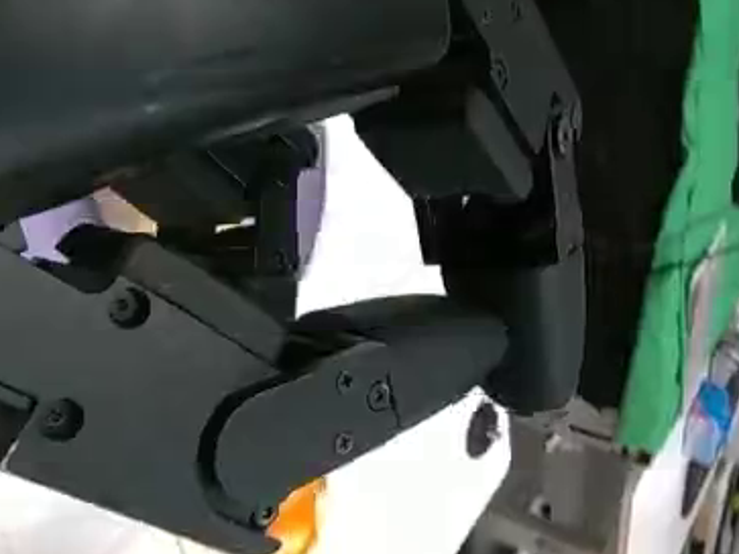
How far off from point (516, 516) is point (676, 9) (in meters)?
1.082

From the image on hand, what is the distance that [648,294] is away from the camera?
98.8cm

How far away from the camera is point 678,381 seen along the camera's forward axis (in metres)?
1.073

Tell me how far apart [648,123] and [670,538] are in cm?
92.5

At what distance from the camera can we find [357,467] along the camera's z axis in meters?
0.612

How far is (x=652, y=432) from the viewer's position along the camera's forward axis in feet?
3.567

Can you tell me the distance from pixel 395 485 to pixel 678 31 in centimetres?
58.6

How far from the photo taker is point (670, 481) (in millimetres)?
1353

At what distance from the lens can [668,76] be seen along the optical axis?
2.885ft

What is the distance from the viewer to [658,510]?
132.6cm

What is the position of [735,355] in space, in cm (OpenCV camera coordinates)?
(69.0, 14.9, 144.7)

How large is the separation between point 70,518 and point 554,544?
1.287 metres

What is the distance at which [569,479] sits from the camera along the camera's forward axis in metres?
2.756

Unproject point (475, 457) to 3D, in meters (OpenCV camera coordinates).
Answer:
(0.105, 0.177, 0.782)

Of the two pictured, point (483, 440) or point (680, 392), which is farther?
point (680, 392)

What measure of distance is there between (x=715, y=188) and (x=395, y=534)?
2.161 feet

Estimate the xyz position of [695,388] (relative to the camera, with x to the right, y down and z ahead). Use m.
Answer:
(0.530, 0.182, 1.258)

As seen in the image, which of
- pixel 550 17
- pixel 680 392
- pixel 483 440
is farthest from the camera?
pixel 680 392

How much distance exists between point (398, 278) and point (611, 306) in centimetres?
50.2

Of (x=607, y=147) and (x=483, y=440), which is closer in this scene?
(x=483, y=440)

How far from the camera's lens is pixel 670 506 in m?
1.408

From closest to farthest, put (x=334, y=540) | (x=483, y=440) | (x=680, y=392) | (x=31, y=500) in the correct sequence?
1. (x=31, y=500)
2. (x=334, y=540)
3. (x=483, y=440)
4. (x=680, y=392)
